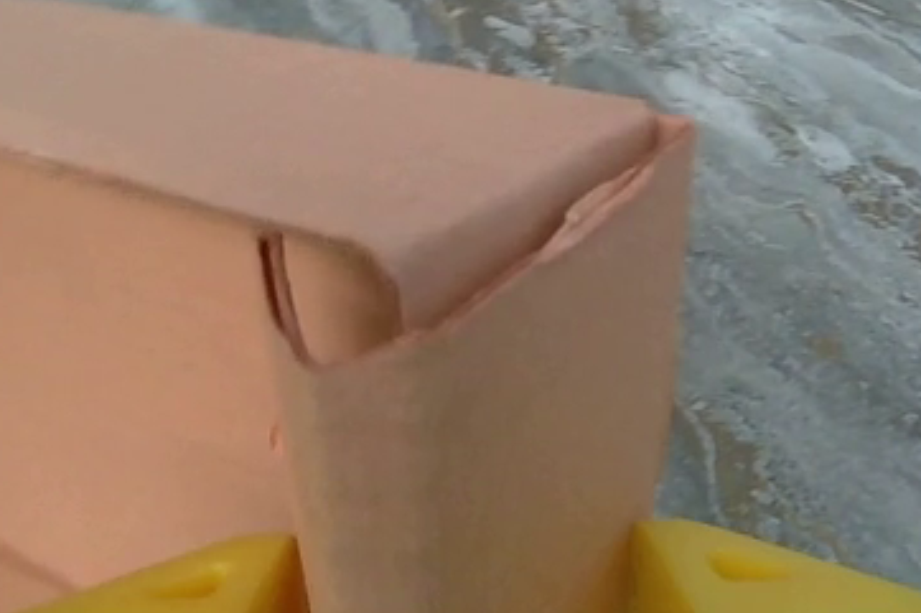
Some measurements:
Q: Locate the box and estimate the distance from the camera (cm). Not visible? Then just say unknown.
A: 148,130, 8 cm
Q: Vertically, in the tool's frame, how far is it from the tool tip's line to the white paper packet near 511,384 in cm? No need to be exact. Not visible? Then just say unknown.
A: unknown
